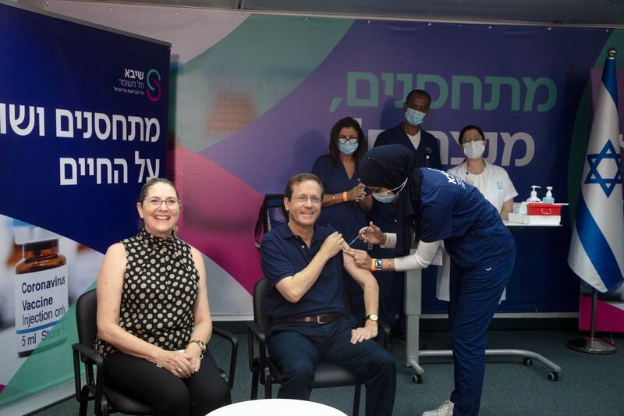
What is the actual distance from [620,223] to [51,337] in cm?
383

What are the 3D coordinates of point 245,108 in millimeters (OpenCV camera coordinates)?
(-511, -766, 4582)

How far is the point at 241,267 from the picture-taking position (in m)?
4.67

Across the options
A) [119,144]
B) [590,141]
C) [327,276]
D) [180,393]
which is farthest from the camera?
[590,141]

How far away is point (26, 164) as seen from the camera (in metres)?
2.96

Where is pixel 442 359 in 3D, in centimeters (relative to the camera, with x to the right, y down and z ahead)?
(90, 104, 410)

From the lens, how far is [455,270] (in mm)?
2938

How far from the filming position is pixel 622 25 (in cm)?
482

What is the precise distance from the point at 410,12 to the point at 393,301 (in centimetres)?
219

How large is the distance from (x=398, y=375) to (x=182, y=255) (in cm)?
188

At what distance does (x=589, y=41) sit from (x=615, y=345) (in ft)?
7.79

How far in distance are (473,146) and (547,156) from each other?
1057 millimetres

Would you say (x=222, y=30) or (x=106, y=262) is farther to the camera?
(x=222, y=30)

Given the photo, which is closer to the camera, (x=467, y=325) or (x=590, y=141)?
(x=467, y=325)

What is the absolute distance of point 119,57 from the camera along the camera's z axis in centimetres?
360

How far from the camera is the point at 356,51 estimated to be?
4637mm

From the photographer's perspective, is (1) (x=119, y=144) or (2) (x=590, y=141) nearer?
(1) (x=119, y=144)

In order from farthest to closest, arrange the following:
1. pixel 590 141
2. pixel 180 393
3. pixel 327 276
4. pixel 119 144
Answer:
pixel 590 141 > pixel 119 144 > pixel 327 276 > pixel 180 393

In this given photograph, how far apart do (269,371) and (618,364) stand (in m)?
2.81

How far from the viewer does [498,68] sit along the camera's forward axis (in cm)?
475

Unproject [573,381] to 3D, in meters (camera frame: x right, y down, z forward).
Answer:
(1.63, 1.08, 3.72)

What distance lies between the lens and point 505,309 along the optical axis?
4875 millimetres

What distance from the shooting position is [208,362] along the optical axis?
8.10ft
